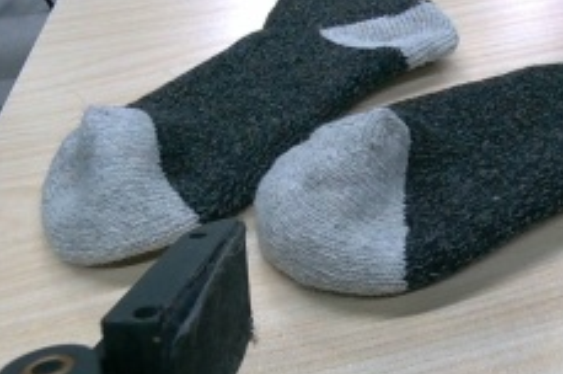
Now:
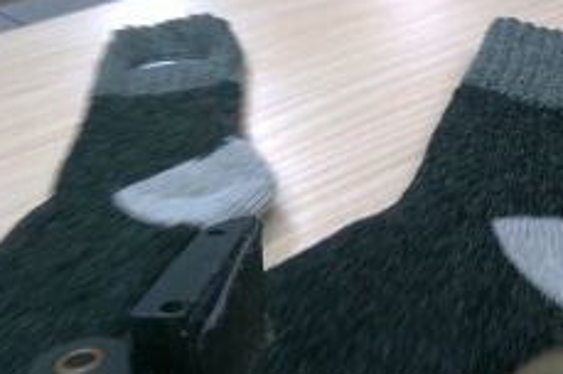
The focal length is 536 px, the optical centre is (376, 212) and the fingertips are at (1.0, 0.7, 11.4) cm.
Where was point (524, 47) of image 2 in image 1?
out of view
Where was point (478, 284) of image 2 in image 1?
out of view
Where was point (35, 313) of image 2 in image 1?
[262, 88]
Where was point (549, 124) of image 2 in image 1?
out of view
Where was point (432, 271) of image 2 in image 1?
out of view
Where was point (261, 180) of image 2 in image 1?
[448, 30]
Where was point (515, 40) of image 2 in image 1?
out of view
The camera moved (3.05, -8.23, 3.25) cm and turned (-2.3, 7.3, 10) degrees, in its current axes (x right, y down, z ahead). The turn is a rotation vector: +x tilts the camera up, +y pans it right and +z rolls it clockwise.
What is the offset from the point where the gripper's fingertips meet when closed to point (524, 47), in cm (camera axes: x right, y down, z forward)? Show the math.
Same point in image 1: out of view, so can't triangulate
Depth by eye ~ 28.0 cm
Right of the camera = (x - centre x) * depth / focal length = (524 - 376) * 28.0 / 536 = 7.7 cm
Down from the camera = (y - centre y) * depth / focal length = (47 - 212) * 28.0 / 536 = -8.6 cm
Offset = (right, down, depth) - fingertips = (7.7, -8.6, 28.0) - (1.0, 0.7, 11.4) = (6.7, -9.3, 16.6) cm
Between the fingers? no
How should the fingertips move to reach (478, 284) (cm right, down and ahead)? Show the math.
Same point in image 1: out of view, so can't triangulate
Depth by eye ~ 18.1 cm
Right of the camera = (x - centre x) * depth / focal length = (478 - 376) * 18.1 / 536 = 3.4 cm
Down from the camera = (y - centre y) * depth / focal length = (284 - 212) * 18.1 / 536 = 2.4 cm
Offset = (right, down, depth) - fingertips = (3.4, 2.4, 18.1) - (1.0, 0.7, 11.4) = (2.4, 1.7, 6.7) cm
Between the fingers? no
